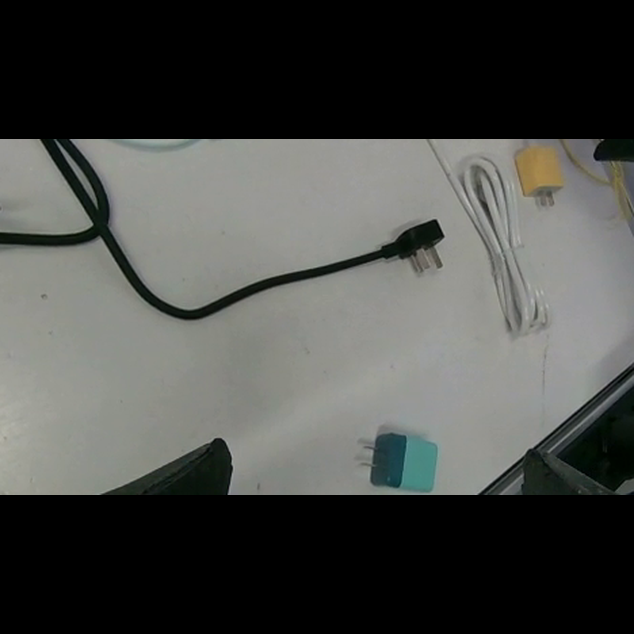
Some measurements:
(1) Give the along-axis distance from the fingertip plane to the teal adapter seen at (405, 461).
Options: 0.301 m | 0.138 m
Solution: 0.138 m
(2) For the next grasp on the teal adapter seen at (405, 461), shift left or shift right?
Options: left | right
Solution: right
